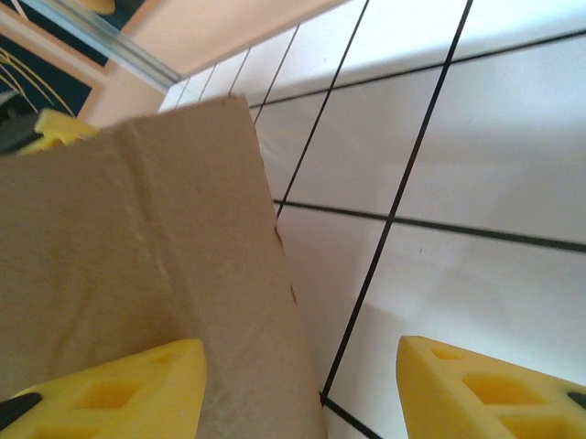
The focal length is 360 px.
> What's the straight-line gap from fingertip to the cardboard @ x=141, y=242 in millimeters? A rough figure will do. Use a full sentence.
The distance separating the cardboard from the fingertips is 48 mm.
